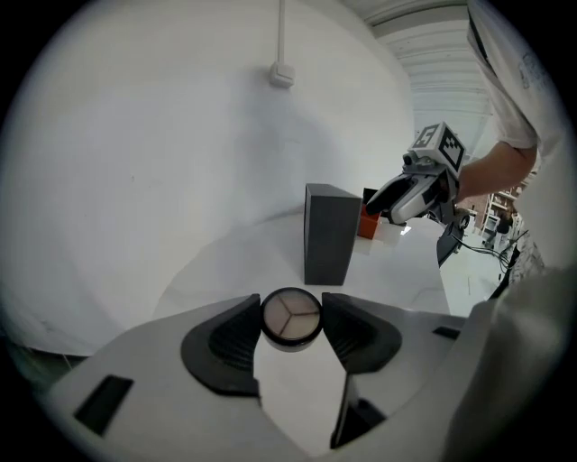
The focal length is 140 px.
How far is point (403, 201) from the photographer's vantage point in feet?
0.526

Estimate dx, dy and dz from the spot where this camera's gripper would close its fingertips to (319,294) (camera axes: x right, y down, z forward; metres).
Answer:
(0.043, 0.052, 0.094)

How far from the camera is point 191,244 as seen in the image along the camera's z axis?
427 mm

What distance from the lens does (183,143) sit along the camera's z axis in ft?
1.032

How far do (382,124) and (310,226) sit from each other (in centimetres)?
119.5

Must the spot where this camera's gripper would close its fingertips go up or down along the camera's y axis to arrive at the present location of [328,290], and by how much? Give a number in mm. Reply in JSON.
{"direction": "down", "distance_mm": 48}

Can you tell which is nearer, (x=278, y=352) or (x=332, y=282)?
(x=278, y=352)

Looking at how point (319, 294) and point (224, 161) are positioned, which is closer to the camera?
point (319, 294)

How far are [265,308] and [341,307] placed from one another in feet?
0.179

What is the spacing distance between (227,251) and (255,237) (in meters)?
0.099

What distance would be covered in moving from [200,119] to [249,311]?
1.713 feet

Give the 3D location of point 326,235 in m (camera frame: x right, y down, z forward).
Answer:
(0.053, 0.008, 0.182)

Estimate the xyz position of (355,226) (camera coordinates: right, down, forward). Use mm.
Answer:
(91, -3, 172)

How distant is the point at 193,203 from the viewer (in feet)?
1.289

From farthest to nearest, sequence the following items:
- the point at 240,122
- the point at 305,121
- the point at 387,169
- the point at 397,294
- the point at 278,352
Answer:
1. the point at 387,169
2. the point at 305,121
3. the point at 240,122
4. the point at 397,294
5. the point at 278,352

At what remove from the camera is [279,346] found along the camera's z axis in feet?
0.252

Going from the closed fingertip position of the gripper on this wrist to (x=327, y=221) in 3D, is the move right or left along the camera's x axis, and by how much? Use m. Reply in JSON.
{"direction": "right", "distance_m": 0.044}

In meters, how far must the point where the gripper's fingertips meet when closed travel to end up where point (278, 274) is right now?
0.150

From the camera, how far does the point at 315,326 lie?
0.272 ft

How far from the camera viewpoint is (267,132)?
43.4 centimetres

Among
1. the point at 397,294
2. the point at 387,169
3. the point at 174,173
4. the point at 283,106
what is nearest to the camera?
the point at 397,294

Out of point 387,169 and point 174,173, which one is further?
point 387,169

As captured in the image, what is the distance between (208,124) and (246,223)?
0.368 meters

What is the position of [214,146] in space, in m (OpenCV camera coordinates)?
(-0.237, -0.266, 0.367)

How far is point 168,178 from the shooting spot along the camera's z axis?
0.326m

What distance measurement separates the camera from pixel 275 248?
347 mm

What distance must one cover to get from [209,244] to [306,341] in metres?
0.488
